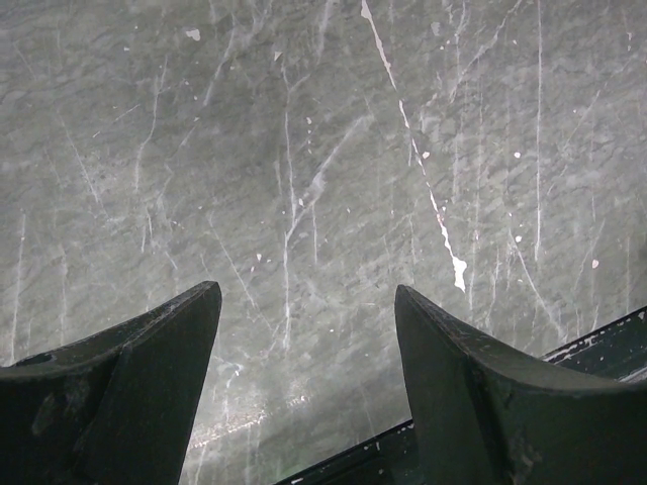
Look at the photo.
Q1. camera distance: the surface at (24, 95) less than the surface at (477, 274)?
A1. Yes.

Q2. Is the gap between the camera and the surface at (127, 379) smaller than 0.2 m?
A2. Yes.

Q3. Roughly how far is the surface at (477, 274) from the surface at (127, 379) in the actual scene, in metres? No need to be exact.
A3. That's roughly 0.40 m.

